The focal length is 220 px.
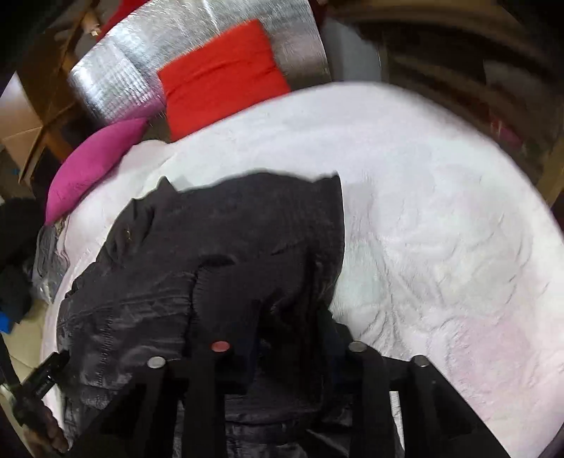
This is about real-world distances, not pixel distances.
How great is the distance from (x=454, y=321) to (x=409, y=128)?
0.251m

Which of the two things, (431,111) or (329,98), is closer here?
(431,111)

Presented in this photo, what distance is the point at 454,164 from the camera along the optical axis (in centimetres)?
17.3

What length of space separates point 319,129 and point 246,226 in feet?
0.655

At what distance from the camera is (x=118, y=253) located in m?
0.246

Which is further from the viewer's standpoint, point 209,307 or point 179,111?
point 179,111

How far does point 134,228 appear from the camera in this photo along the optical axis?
0.834 feet

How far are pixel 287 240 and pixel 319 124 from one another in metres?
0.227

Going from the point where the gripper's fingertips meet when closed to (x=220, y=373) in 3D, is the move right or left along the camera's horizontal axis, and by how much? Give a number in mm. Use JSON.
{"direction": "left", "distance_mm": 25}

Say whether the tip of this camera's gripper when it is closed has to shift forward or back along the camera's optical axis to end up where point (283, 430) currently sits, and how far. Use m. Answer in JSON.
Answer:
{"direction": "back", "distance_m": 0.036}

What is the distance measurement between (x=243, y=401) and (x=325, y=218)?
0.132 m

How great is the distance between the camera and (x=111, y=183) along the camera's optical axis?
0.398 meters

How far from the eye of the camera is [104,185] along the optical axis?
0.399 metres

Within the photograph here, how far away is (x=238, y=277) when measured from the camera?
146 millimetres

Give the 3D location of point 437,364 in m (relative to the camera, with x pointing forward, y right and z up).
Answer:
(0.100, 0.100, -0.077)

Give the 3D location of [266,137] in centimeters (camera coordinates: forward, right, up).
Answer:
(30.3, -2.9, 17.0)

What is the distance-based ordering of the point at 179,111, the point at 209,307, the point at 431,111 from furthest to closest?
the point at 179,111
the point at 431,111
the point at 209,307

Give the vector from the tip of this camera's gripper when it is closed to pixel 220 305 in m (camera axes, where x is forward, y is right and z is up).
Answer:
(0.009, -0.045, -0.003)

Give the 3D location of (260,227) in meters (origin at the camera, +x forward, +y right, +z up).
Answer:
(0.165, -0.019, 0.015)

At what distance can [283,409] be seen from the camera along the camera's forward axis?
0.093 meters

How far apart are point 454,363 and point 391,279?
0.262 feet

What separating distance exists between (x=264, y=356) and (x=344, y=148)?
230mm

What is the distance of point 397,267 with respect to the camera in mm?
145

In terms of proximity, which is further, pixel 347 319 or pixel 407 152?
pixel 407 152

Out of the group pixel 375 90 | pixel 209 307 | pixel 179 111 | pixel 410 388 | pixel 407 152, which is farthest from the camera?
pixel 179 111

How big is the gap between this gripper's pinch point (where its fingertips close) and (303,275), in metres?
0.022

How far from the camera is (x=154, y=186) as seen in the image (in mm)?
369
